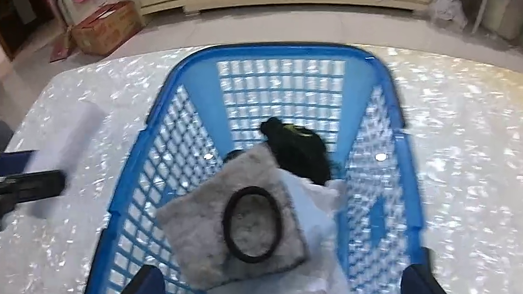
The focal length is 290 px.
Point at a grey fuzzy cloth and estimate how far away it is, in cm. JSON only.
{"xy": [190, 219], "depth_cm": 19.0}
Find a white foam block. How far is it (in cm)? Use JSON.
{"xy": [61, 152], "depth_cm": 15.8}
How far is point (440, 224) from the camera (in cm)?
27.2
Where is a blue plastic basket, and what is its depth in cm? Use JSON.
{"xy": [209, 109], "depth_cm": 25.9}
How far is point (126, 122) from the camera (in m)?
0.39
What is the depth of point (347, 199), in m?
0.28
